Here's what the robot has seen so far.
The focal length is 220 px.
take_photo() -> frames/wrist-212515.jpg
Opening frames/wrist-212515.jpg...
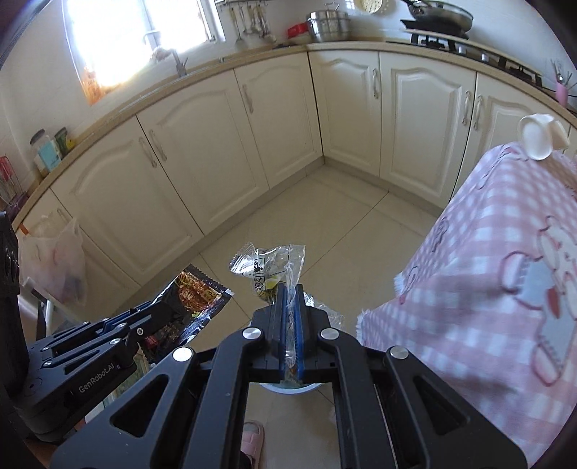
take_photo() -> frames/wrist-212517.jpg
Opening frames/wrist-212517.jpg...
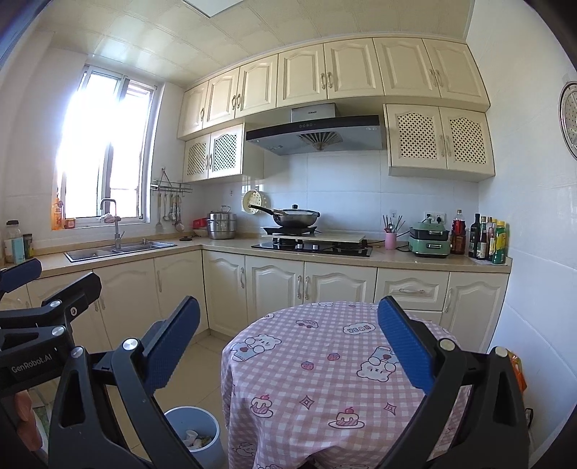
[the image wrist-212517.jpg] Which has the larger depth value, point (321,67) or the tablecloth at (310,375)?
point (321,67)

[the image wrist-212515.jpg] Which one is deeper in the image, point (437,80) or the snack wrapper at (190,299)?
point (437,80)

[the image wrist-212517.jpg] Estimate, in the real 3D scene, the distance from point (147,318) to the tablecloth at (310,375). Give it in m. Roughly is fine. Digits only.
1.24

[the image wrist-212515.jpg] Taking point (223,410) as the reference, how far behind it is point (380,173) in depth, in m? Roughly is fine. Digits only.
1.06

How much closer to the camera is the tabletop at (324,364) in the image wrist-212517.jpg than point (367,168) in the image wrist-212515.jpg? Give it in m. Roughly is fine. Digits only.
0.74

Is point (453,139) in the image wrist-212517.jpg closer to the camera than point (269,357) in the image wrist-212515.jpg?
no

